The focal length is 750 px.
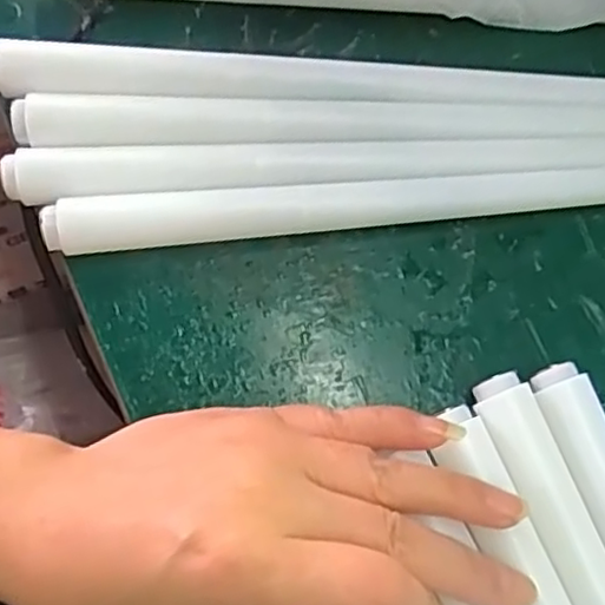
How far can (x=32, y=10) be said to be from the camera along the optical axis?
12.10 inches

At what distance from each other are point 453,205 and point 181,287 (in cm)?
10.1

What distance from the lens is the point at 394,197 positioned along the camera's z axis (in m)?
0.268

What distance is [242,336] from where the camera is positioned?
0.863ft

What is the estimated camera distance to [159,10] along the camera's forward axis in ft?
0.983

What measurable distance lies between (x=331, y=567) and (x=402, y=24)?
210 millimetres

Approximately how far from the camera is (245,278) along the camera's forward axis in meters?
0.270

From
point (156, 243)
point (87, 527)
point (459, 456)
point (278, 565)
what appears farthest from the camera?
point (156, 243)

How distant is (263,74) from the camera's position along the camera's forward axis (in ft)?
0.909

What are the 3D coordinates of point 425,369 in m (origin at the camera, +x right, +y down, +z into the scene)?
(0.043, 0.023, 0.260)

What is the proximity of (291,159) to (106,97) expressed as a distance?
7.0 centimetres

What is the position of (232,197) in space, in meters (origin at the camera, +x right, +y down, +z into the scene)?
(-0.024, -0.036, 0.265)

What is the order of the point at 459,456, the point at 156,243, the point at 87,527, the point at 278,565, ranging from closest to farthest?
the point at 278,565 < the point at 87,527 < the point at 459,456 < the point at 156,243

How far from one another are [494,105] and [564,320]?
8.1cm

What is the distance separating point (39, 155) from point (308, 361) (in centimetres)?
11.8

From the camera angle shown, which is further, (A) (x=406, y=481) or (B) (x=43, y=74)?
(B) (x=43, y=74)

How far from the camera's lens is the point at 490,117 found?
0.896ft

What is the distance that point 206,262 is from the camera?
270 mm

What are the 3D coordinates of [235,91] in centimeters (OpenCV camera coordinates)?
(-2.4, -7.6, 27.6)

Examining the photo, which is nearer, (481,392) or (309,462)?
(309,462)

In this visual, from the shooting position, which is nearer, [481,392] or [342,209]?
[481,392]

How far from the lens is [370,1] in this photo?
290 mm

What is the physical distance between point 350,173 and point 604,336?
107 millimetres
